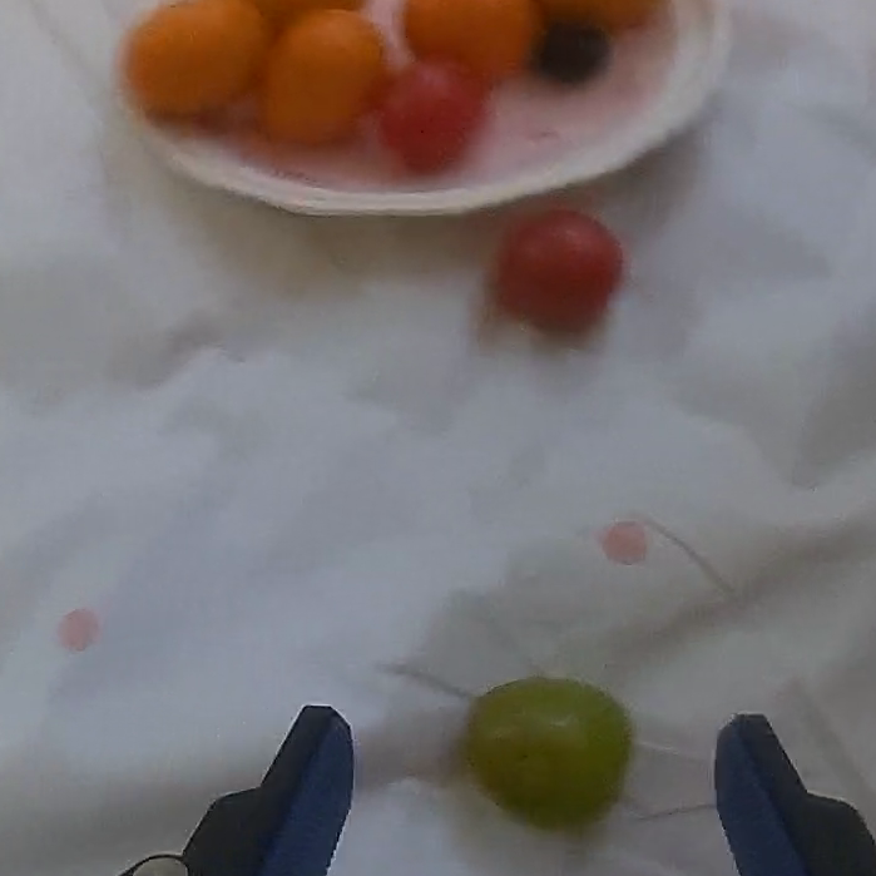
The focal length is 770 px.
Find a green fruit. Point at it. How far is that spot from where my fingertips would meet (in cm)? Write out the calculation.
Where the fingertips would meet: at (529, 733), depth ≈ 13.1 cm
Green fruit: at (543, 742), depth ≈ 13.9 cm
Ahead = object depth - fingertip depth = 13.9 - 13.1 = 0.8 cm
Right of the fingertips ≈ 0.3 cm
Down from the fingertips ≈ 0.4 cm
Straight-line distance = sqrt(ahead^2 + right^2 + down^2) = sqrt(0.8^2 + 0.3^2 + 0.4^2) = 0.9 cm
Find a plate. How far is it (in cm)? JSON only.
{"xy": [550, 137], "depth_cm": 21.4}
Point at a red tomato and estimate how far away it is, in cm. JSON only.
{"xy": [558, 272], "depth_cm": 18.1}
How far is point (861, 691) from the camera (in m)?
0.161
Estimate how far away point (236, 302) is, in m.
0.190
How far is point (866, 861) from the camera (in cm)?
7.7
